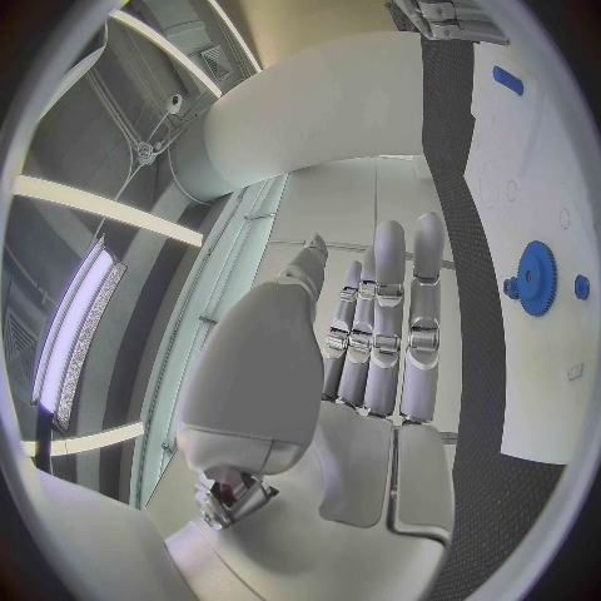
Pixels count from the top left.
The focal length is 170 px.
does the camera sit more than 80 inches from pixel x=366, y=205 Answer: No.
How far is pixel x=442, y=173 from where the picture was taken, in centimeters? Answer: Its depth is about 29.4 centimeters.
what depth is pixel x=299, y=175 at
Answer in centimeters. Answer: Its depth is about 172.1 centimeters.
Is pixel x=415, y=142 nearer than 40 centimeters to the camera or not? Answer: No.
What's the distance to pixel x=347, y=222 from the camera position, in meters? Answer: It's roughly 1.244 meters from the lens.
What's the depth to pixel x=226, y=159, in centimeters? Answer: 117.4 centimeters from the camera.
